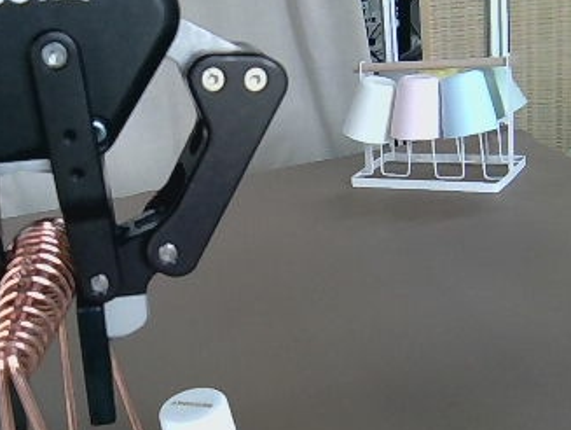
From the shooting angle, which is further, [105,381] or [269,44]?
[269,44]

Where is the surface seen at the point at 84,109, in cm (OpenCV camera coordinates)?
(-4.6, -2.4, 18.2)

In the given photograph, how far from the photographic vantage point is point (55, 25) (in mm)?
180

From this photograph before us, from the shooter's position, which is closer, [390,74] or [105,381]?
[105,381]

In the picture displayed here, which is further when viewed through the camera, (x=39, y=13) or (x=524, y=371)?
(x=524, y=371)

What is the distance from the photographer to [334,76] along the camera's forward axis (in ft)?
6.538

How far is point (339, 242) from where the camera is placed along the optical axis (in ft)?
3.533

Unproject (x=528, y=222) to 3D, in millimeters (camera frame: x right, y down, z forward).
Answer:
(302, 12, 1061)

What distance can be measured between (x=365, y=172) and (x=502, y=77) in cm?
24.2

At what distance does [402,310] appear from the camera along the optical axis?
0.869 m

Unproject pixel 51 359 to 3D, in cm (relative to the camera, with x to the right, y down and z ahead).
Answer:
(-25.5, 15.7, 85.2)

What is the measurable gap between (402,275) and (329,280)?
0.276ft

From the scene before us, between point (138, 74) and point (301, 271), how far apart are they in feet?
2.702

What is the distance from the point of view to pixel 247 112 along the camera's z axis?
0.192 m

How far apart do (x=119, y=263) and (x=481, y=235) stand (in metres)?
0.887

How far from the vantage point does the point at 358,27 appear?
1.968 metres

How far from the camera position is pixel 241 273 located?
102.0 cm

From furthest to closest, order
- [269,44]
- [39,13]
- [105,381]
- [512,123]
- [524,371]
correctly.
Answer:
[269,44] > [512,123] > [524,371] > [105,381] > [39,13]

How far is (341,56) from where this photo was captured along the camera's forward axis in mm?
1979

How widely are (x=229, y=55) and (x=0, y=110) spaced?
54 millimetres

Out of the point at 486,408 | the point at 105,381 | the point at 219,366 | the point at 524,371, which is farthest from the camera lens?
the point at 219,366

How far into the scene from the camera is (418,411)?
690mm

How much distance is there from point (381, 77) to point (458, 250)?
1.142 feet
